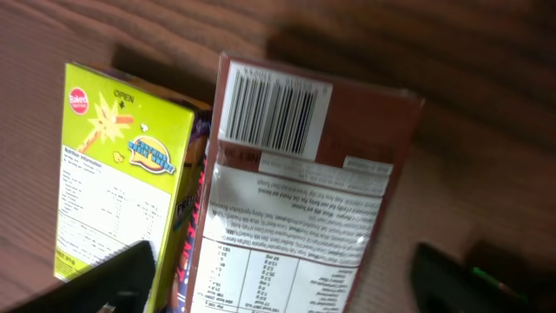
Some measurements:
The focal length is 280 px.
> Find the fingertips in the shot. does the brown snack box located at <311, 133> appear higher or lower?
Higher.
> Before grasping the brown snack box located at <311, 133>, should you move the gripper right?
Yes.
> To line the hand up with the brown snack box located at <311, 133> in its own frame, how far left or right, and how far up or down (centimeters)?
1.2 centimeters right, 3.5 centimeters up.
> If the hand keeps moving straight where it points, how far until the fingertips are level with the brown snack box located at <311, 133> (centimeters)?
2.4 centimeters.
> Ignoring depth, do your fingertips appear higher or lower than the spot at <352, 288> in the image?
Higher.
